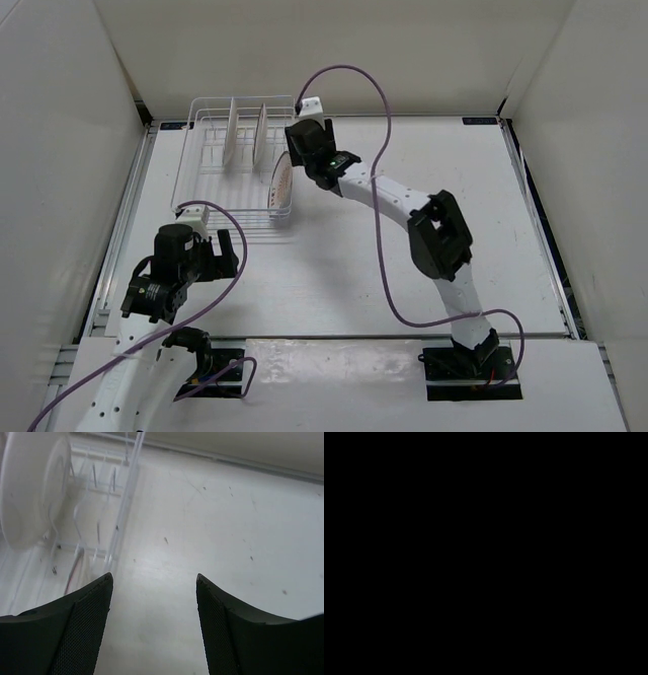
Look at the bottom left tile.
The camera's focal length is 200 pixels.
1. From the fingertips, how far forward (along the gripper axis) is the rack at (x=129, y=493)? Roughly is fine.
Close to 8 inches.
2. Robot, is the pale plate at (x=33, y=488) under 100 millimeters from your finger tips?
No
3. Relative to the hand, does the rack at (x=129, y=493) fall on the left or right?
Left!
